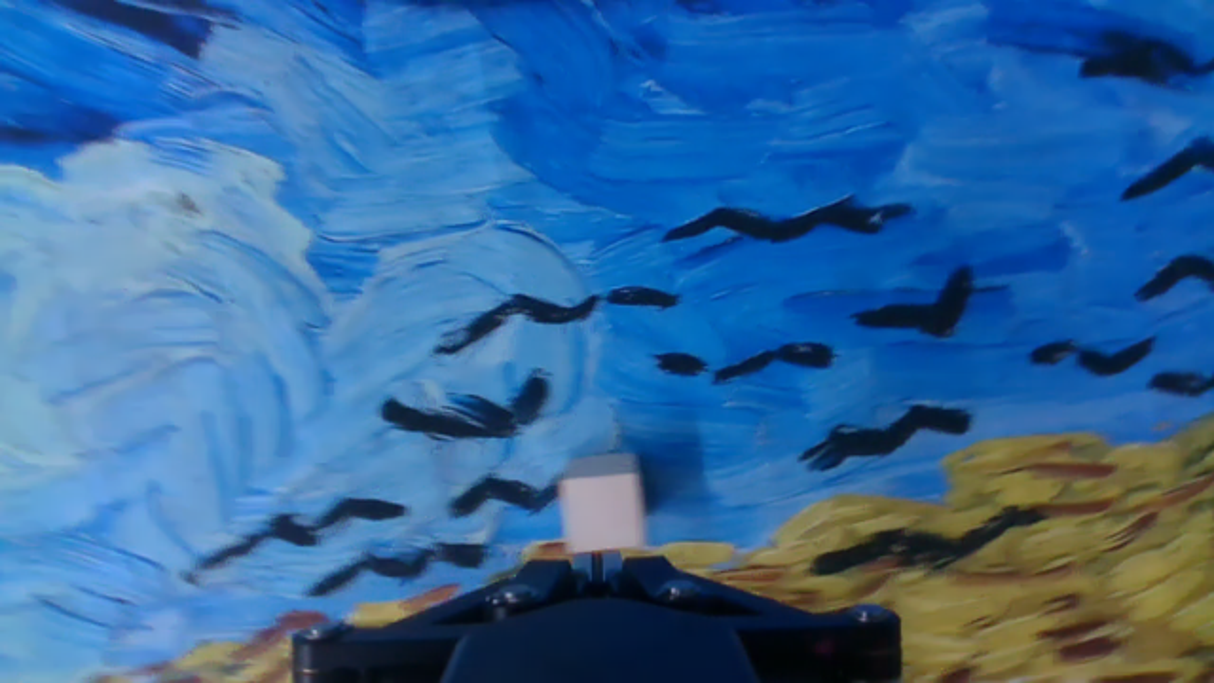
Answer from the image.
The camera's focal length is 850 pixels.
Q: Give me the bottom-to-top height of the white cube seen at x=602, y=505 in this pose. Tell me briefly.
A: It stands 3.0 centimetres high.
